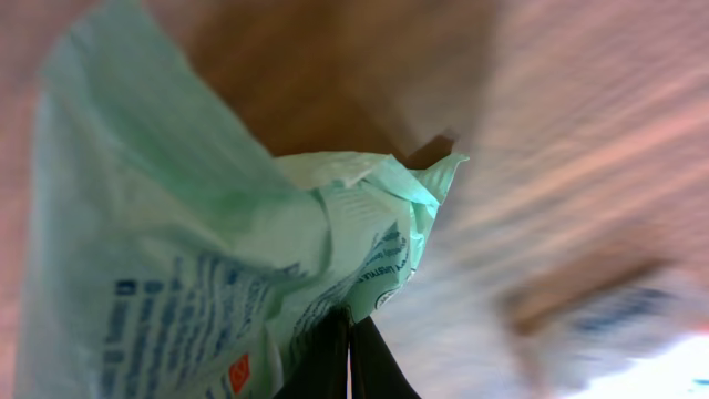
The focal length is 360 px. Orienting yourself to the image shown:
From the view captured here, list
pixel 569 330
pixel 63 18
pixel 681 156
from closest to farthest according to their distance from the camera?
pixel 63 18 < pixel 681 156 < pixel 569 330

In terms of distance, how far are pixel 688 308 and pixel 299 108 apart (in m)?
0.141

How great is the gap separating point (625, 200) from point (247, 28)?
0.341 feet

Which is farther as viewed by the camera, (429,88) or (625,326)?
(625,326)

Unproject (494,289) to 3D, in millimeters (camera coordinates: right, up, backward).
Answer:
(43, -28, -108)

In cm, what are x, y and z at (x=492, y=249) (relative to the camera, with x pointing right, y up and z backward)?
(4.0, -1.5, -10.1)

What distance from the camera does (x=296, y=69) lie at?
2.94 inches

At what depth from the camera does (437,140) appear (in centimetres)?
8.4

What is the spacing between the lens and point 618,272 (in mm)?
108

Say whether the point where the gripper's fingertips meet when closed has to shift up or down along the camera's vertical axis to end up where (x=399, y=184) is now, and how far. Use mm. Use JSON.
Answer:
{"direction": "up", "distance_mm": 38}

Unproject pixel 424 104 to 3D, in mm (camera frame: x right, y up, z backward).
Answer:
(16, 21, -80)

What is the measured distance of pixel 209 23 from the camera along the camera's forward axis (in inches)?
2.73

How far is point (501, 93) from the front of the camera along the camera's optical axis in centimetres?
8.1

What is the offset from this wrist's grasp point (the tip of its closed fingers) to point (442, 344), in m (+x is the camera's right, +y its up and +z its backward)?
(0.030, -0.013, -0.022)

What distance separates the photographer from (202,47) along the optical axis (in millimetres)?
71

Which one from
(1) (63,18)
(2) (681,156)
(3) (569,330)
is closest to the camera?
(1) (63,18)

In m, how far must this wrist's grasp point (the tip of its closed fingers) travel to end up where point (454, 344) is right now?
0.043

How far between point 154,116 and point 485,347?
118 mm

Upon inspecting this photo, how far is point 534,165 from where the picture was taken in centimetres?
8.9

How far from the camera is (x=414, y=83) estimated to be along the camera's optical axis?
0.078 meters

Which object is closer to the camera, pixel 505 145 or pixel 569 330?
pixel 505 145

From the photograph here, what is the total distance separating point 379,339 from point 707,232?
0.104 meters

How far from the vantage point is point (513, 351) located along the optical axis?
0.122m

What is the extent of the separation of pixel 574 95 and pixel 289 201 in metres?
0.070

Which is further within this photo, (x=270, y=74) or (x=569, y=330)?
(x=569, y=330)

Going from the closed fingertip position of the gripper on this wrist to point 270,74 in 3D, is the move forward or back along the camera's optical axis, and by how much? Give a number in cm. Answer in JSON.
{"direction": "back", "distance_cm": 2.0}

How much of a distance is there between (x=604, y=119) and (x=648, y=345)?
0.093m
